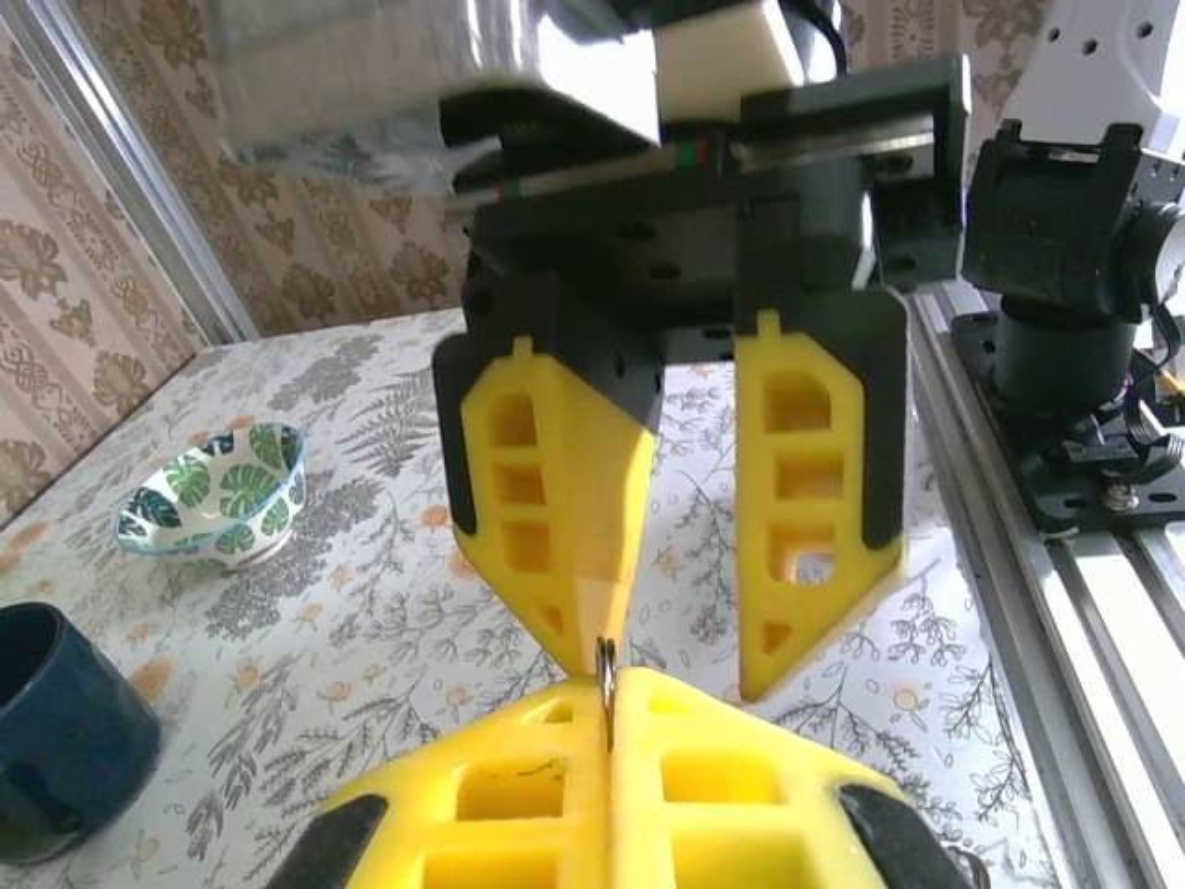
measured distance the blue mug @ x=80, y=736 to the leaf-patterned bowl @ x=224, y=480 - 0.218 m
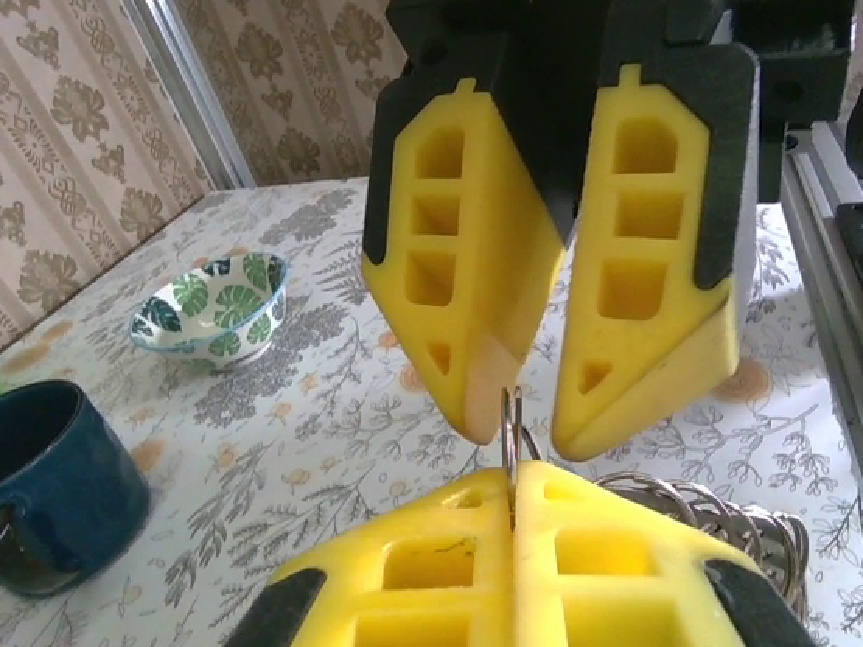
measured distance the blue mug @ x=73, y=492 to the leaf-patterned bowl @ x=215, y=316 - 0.214 m
